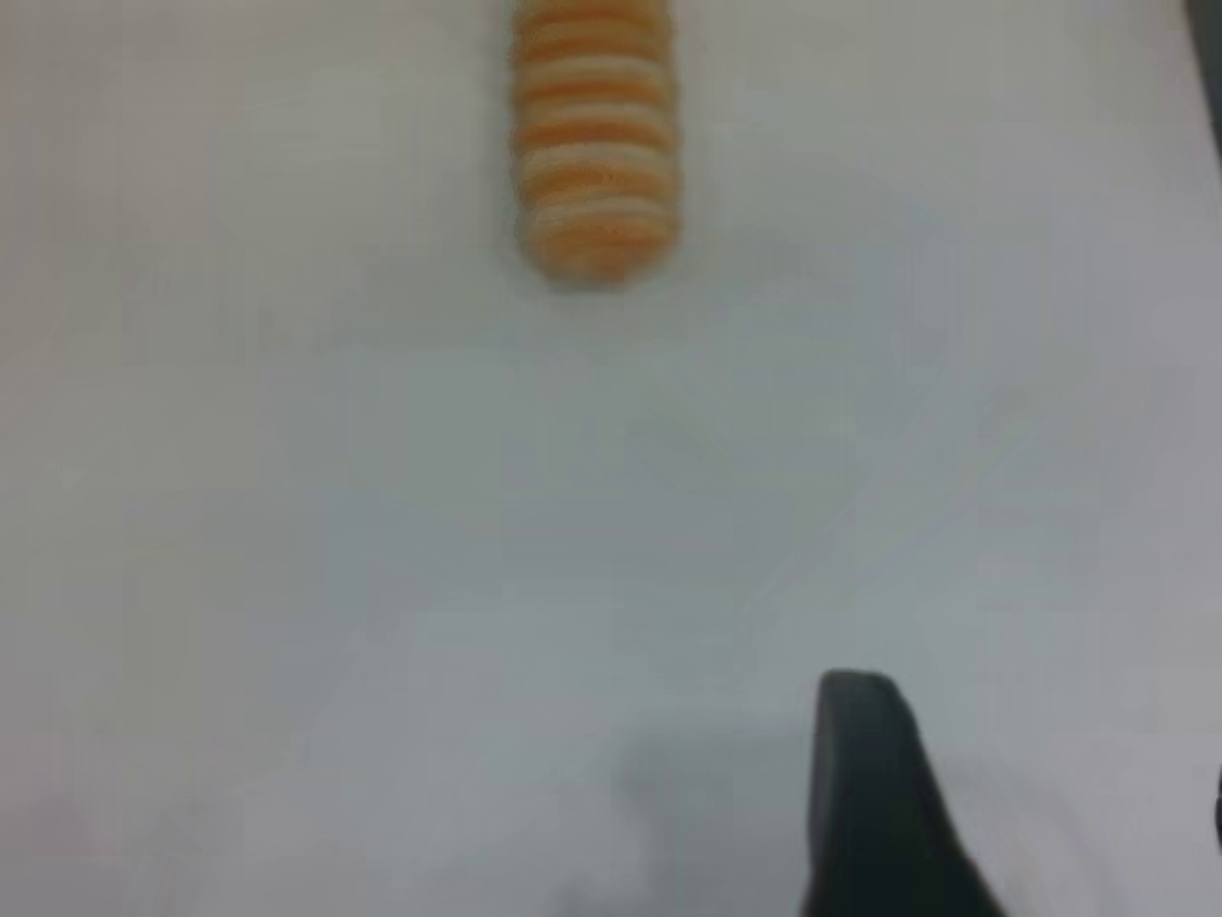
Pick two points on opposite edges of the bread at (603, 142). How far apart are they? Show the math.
Real size ≈ 6.4 cm
Edge pixels: (510, 146), (680, 140)
Size in pixels = √((680 - 510)² + (146 - 140)²) = 170 px
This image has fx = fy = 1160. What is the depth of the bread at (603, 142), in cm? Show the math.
Depth = focal length × real size / size in pixels = 1160 × 6.4 / 170 = 43.7 cm
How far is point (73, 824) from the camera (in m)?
0.39
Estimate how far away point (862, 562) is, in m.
0.43
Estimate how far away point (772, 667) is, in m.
0.42
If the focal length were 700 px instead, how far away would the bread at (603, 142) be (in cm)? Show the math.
Depth = focal length × real size / size in pixels = 700 × 6.4 / 170 = 26.4 cm
